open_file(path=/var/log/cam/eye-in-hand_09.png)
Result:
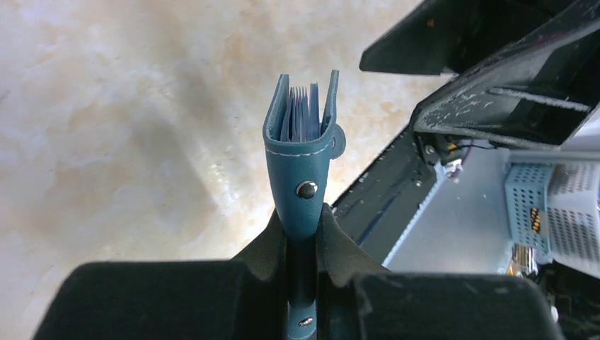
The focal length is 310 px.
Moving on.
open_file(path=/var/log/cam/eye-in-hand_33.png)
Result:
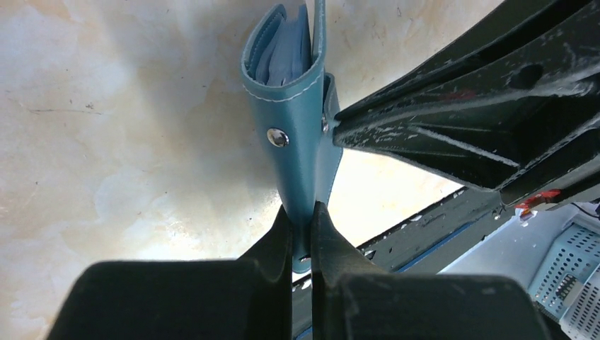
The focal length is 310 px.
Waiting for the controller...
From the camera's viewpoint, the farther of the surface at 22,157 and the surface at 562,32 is the surface at 22,157.
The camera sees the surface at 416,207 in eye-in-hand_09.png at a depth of 0.444 m.
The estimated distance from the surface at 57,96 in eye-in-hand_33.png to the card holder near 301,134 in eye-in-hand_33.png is 0.089 m.
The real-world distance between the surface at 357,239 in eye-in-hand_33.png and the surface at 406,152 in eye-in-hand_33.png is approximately 0.132 m.
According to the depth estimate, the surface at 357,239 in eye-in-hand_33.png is 0.259 m from the camera.
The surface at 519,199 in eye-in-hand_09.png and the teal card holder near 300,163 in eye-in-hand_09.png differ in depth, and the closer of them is the teal card holder near 300,163 in eye-in-hand_09.png.
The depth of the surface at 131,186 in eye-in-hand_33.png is 0.136 m.
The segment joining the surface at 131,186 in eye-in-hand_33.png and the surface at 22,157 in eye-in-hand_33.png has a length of 0.038 m.
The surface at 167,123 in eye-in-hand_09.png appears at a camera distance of 0.208 m.
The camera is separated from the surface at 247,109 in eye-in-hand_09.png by 0.251 m.
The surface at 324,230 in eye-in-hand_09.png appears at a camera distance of 0.105 m.
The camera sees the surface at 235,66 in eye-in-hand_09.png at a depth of 0.240 m.
